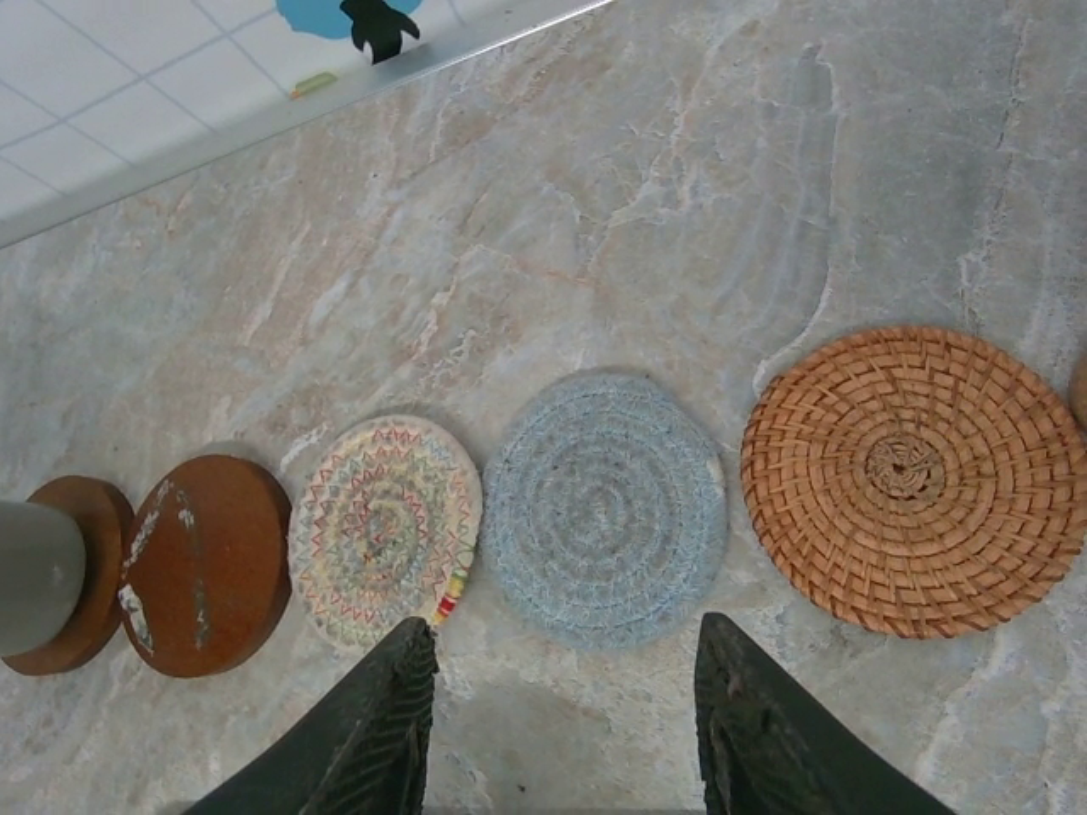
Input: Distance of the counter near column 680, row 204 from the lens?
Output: 29.0 centimetres
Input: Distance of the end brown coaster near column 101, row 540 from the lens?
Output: 35.8 centimetres
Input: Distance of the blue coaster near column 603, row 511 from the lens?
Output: 26.2 centimetres
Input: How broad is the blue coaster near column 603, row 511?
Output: 9.9 centimetres
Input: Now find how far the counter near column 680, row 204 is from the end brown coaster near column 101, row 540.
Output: 34.8 centimetres
